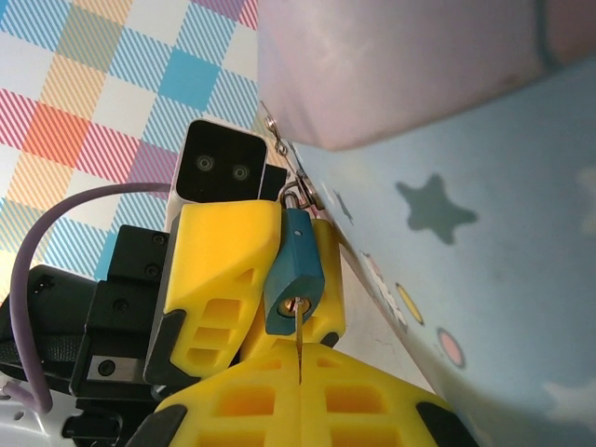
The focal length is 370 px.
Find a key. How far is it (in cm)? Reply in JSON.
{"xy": [299, 339], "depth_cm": 8.9}
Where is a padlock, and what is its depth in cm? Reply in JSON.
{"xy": [296, 270], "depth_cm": 8.6}
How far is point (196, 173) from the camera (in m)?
0.178
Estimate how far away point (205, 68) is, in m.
0.656
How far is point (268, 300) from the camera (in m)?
0.094
